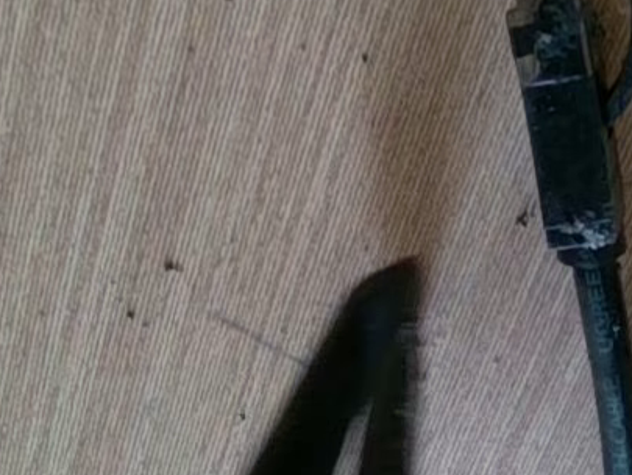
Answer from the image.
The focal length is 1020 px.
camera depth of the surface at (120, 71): 13.1 cm
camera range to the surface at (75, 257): 14.1 cm
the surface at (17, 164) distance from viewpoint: 13.8 cm
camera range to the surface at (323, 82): 12.6 cm
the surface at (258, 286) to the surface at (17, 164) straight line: 3.3 cm
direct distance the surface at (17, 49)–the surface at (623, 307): 7.9 cm
